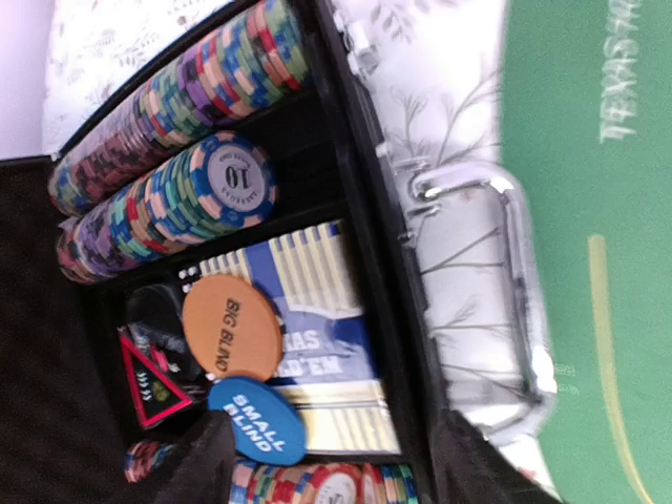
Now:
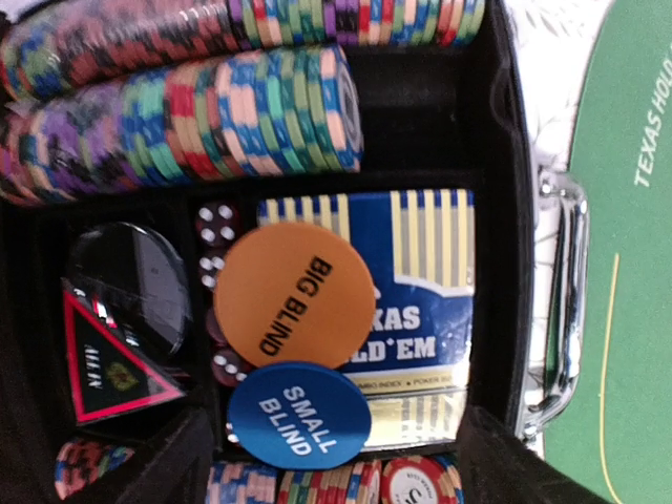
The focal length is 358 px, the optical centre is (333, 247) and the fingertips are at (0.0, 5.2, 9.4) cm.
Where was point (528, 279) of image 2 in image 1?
[393, 298]
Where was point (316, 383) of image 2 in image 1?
[253, 393]
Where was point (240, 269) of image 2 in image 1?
[191, 312]
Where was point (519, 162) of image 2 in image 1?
[346, 185]
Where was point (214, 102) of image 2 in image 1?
[145, 207]
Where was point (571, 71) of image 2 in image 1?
[484, 34]
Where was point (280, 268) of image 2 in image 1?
[211, 309]
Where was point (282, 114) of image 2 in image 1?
[176, 207]
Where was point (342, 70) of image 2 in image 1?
[224, 152]
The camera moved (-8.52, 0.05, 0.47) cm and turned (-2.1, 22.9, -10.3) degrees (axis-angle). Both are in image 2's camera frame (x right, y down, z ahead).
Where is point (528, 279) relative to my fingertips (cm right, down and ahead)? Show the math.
In image 1: (393, 298)
Lens distortion: large, but it mostly cancels out here
With the camera's turn undone = (393, 298) rotated by (2.1, -22.9, 10.3) degrees = (239, 282)
Shift in x = 239 - 528 = -289 px
Pixels from centre = 239 - 333 = -94 px
Depth = (focal length × move right - pixels from centre × move ahead) / shift = (358 × (-8.52) - (-94) × 0.47) / (-289) = (-3050.16 - (-44.18)) / (-289) = -3005.98 / (-289) = 10.4 cm
Right of the camera ≈ 6.3 cm
Down from the camera ≈ 1.0 cm
Offset = (right, down, depth) - fingertips = (6.3, 1.0, 10.4) - (0.0, 5.2, 9.4) = (6.3, -4.2, 1.0) cm
If I closed now, would that point be between the fingertips? no
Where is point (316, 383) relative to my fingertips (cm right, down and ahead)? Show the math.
In image 1: (253, 393)
Lens distortion: small
With the camera's turn undone = (253, 393) rotated by (2.1, -22.9, 10.3) degrees = (50, 373)
Shift in x = 50 - 316 = -266 px
Pixels from centre = 50 - 333 = -283 px
Depth = (focal length × move right - pixels from centre × move ahead) / shift = (358 × (-8.52) - (-283) × 0.47) / (-266) = (-3050.16 - (-133.01)) / (-266) = -2917.15 / (-266) = 11.0 cm
Right of the camera ≈ -0.5 cm
Down from the camera ≈ 4.4 cm
Offset = (right, down, depth) - fingertips = (-0.5, 4.4, 11.0) - (0.0, 5.2, 9.4) = (-0.5, -0.8, 1.6) cm
If I closed now, would that point be between the fingertips? no
